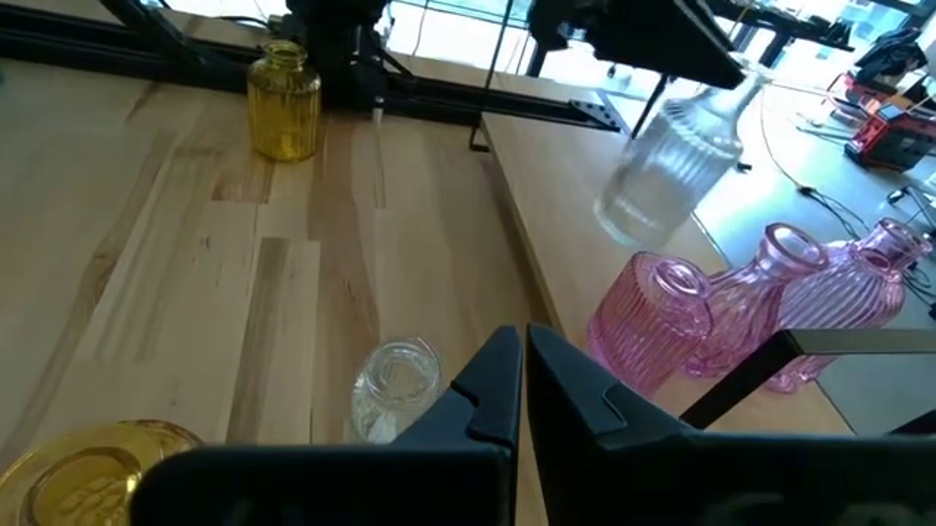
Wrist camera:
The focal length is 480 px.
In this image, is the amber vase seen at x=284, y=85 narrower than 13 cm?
Yes
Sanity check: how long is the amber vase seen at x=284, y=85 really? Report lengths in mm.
101 mm
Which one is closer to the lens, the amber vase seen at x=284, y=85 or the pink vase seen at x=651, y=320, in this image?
The pink vase
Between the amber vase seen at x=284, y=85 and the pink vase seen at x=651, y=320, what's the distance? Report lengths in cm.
35 cm
